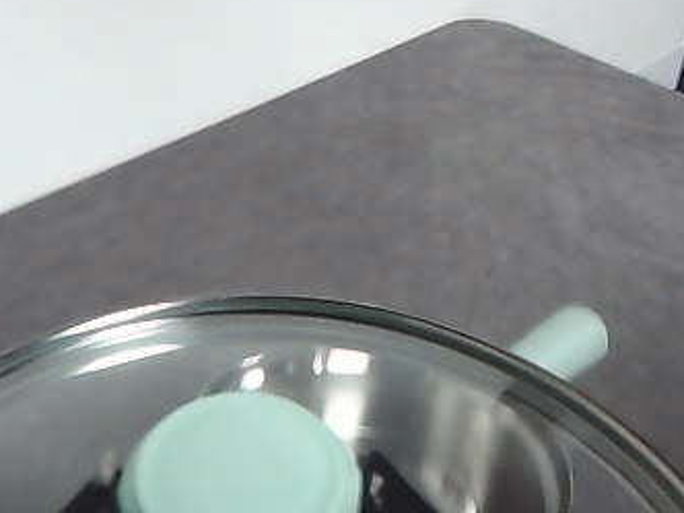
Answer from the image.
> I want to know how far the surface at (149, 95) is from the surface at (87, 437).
It's about 0.605 metres.
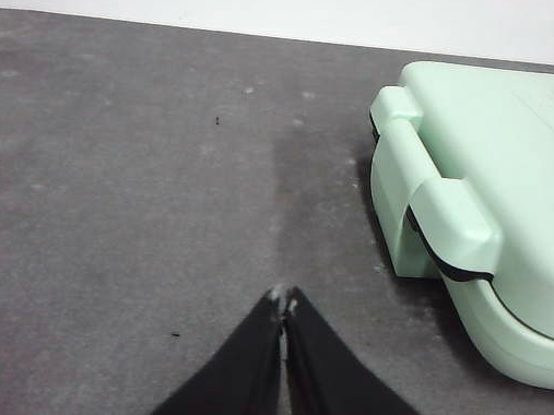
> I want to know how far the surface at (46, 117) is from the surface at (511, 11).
It's about 0.611 metres.
